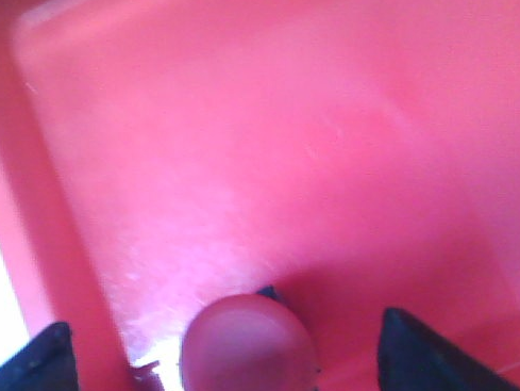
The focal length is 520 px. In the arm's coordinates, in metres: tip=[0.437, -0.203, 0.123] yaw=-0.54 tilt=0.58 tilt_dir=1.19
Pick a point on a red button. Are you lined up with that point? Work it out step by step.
Red button: at (248, 365)
Where the gripper would land: (244, 352)
Error right in the picture ≈ 0.001 m
Error up in the picture ≈ -0.004 m
Picture right, in the arm's axes = (cos(yaw), sin(yaw)) = (cos(-0.54), sin(-0.54)) = (0.858, -0.514)
Picture up, in the arm's axes = (-sin(yaw), cos(yaw)) = (0.514, 0.858)
Move = error right · picture right + error up · picture up = 0.001 · (0.858, -0.514) + (-0.004) · (0.514, 0.858) = (-0.001, -0.004) m
Goal = tip + move = (0.437, -0.203) + (-0.001, -0.004) = (0.436, -0.207) m
Length of the move = √((-0.001)² + (-0.004)²) = 0.004 m
Lined up (within 0.02 m)? 0.004 < 0.02, so yes
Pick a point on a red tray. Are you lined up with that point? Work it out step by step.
Red tray: at (332, 130)
Where the gripper would land: (244, 352)
Error right in the picture ≈ 0.034 m
Error up in the picture ≈ 0.087 m
Picture right, in the arm's axes = (cos(yaw), sin(yaw)) = (cos(-0.54), sin(-0.54)) = (0.858, -0.514)
Picture up, in the arm's axes = (-sin(yaw), cos(yaw)) = (0.514, 0.858)
Move = error right · picture right + error up · picture up = 0.034 · (0.858, -0.514) + 0.087 · (0.514, 0.858) = (0.074, 0.057) m
Goal = tip + move = (0.437, -0.203) + (0.074, 0.057) = (0.511, -0.146) m
Length of the move = √(0.074² + 0.057²) = 0.093 m
Lined up (within 0.02 m)? 0.093 ≥ 0.02, so no
